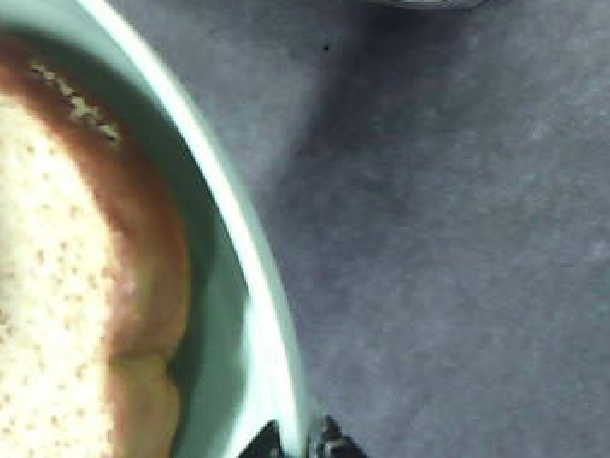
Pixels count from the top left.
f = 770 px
How far is the point at [291, 332] from where the picture was taken?
a. 117 mm b. 26 mm c. 12 mm d. 55 mm
a
At what distance from the camera does the point at [118, 293] appear?
a. 139 mm b. 91 mm c. 59 mm
a
The point at [515, 381] or the point at [188, 195]: which one is nearer the camera?
a. the point at [515, 381] b. the point at [188, 195]
b
